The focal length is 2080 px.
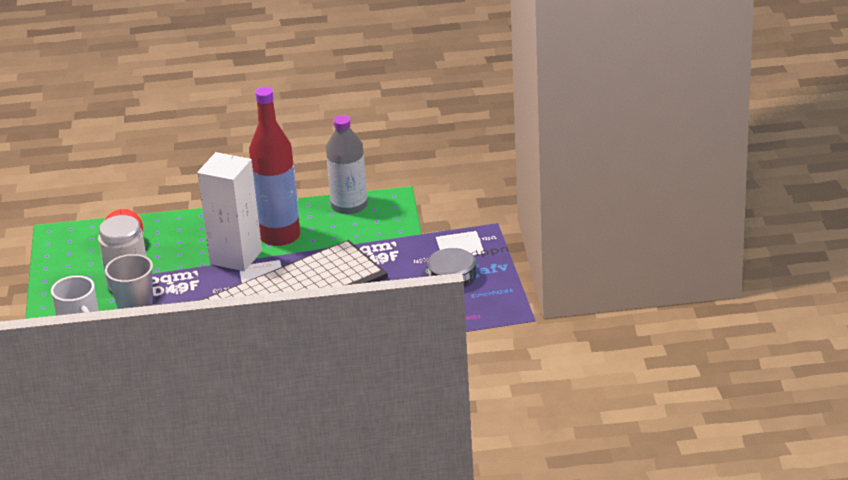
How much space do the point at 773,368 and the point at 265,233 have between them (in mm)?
1465

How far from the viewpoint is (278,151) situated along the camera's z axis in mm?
3644

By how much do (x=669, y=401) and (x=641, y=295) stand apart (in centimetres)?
35.2

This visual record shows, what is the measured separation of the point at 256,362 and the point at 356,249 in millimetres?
676

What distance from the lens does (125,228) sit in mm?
3594

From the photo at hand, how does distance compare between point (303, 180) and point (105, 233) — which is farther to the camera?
point (303, 180)

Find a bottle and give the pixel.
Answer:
(346, 169)

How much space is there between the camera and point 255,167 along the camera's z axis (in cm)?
366.5

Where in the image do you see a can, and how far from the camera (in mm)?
(453, 263), 3609 mm

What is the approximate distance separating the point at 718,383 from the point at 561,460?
43.8 centimetres

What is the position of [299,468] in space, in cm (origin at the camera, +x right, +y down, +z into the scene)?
(-19.1, 35.0, 317.6)

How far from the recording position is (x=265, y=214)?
3714 millimetres

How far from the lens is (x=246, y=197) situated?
3.64m

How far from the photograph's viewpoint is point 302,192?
539.8 centimetres

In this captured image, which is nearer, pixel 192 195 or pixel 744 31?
pixel 744 31

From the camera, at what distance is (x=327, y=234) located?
12.368 feet

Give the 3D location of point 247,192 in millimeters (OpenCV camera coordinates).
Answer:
(-309, -83, 3636)

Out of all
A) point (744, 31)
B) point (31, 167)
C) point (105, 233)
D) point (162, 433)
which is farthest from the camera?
point (31, 167)

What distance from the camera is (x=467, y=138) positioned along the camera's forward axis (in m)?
5.58
